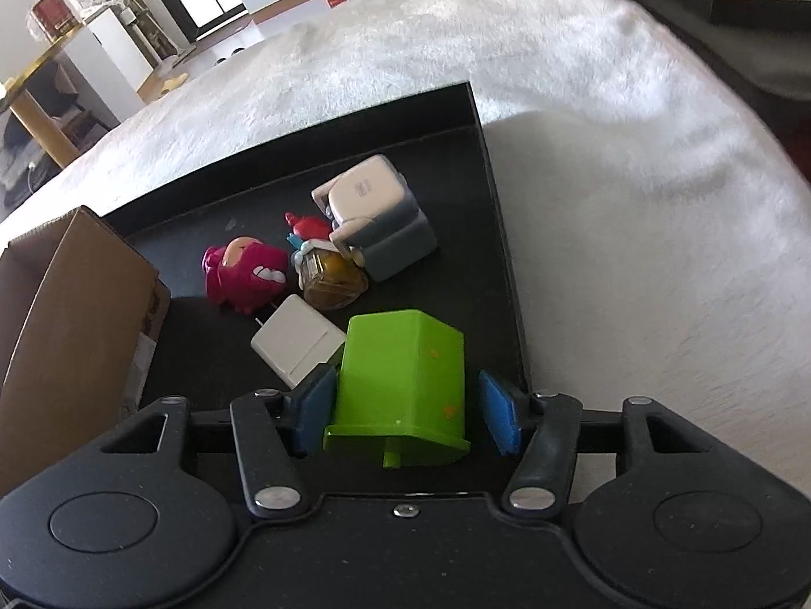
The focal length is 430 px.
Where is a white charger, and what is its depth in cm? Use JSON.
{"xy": [299, 340], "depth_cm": 19.2}
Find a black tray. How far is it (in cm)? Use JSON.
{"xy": [467, 220], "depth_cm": 22.1}
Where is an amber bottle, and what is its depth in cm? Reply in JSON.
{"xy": [334, 279], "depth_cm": 20.3}
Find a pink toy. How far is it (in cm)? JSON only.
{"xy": [247, 273], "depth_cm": 21.3}
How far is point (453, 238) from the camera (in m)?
0.218
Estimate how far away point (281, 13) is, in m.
2.229
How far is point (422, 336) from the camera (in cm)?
13.1
